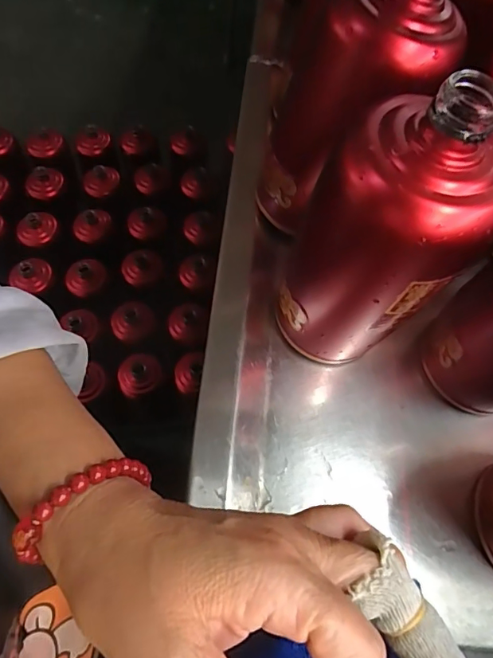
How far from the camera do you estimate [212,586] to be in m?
0.154

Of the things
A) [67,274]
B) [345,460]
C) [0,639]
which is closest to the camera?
[0,639]

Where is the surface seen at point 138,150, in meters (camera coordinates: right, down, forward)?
(-0.228, -0.375, 0.932)

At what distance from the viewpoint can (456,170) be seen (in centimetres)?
18.3

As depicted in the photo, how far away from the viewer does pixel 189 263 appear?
832 mm

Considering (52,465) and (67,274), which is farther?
(67,274)

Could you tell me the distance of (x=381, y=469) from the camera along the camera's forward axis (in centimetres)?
30.0

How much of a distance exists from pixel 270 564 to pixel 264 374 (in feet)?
0.525

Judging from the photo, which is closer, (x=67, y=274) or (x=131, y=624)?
(x=131, y=624)

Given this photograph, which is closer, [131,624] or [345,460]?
[131,624]

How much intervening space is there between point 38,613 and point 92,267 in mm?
621

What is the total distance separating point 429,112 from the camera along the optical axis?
0.183 metres

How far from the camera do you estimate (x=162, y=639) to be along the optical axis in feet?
0.477

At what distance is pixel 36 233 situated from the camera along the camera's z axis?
81.9 centimetres

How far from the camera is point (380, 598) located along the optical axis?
17.8 cm

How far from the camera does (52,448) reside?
0.202 m

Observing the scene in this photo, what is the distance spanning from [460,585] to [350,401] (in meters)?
0.119

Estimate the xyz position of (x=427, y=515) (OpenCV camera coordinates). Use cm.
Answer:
(11.1, 11.4, 29.3)

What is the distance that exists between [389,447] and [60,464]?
0.675ft

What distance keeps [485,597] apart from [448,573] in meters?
0.023

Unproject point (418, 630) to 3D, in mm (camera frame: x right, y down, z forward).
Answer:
(63, 110, 178)

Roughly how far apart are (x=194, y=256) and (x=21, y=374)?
0.618m

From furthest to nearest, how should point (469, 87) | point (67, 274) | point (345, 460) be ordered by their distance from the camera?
point (67, 274), point (345, 460), point (469, 87)
